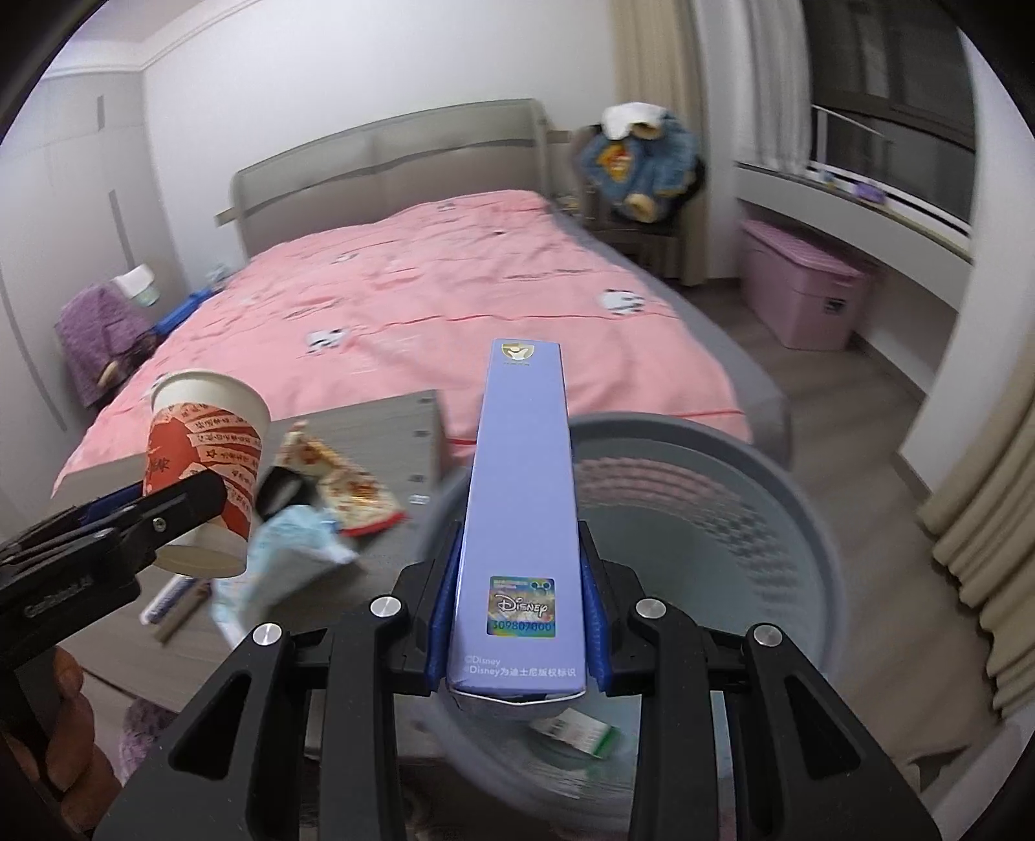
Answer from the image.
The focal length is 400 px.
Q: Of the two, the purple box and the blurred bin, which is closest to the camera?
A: the purple box
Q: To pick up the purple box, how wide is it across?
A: 31 millimeters
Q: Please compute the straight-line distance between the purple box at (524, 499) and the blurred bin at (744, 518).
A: 226 millimeters
